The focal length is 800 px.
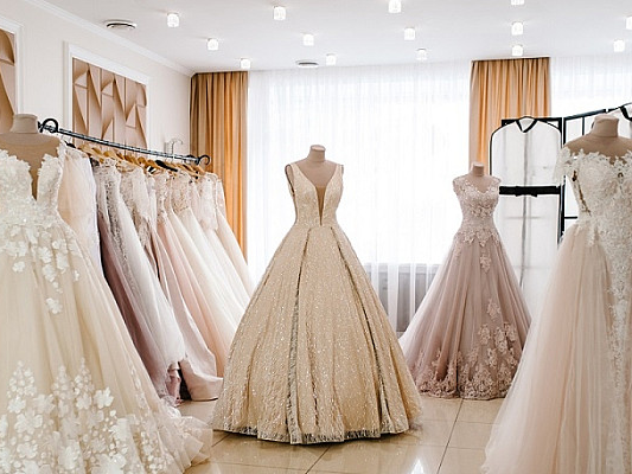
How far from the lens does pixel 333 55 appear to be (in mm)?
7053

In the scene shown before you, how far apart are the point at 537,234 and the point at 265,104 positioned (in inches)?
124

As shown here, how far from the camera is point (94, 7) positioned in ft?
17.8

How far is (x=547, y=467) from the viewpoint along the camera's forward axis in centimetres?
317

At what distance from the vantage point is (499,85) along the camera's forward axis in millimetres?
7277

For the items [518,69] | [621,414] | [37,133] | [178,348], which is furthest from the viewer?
[518,69]

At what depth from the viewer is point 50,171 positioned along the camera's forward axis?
3579 mm

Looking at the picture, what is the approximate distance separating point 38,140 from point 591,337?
2580 millimetres

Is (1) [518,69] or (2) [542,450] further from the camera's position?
(1) [518,69]

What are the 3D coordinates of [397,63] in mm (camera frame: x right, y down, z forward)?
(768, -1631, 7505)

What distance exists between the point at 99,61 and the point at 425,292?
357 cm

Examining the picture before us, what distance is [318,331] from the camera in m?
4.16

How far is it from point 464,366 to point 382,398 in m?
1.28

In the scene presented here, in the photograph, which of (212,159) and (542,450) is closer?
(542,450)

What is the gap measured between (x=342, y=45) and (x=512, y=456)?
4.26m

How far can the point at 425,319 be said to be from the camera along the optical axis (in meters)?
5.58

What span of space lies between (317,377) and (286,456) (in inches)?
17.2

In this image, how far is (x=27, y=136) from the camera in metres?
3.69

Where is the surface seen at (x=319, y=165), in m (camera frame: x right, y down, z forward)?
(0.02, -0.41, 4.53)

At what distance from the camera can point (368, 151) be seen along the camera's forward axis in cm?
764

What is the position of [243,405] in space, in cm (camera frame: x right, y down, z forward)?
(-38, 89, 418)

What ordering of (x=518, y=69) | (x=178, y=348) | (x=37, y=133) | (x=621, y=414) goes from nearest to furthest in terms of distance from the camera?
1. (x=621, y=414)
2. (x=37, y=133)
3. (x=178, y=348)
4. (x=518, y=69)
